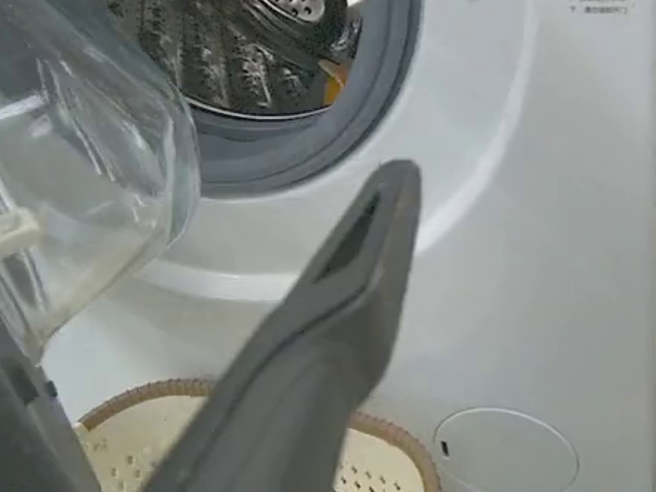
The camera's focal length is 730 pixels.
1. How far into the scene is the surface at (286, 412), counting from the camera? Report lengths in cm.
Its depth is about 8.0 centimetres.
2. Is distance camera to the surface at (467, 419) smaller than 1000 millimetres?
Yes
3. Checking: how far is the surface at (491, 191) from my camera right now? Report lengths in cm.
Estimated at 42.9 centimetres.
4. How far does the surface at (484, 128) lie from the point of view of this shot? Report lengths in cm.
About 42.3 centimetres from the camera.
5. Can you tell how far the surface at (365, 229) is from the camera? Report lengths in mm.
Roughly 102 millimetres.
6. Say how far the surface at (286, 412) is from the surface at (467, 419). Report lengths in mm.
It comes to 509 millimetres.
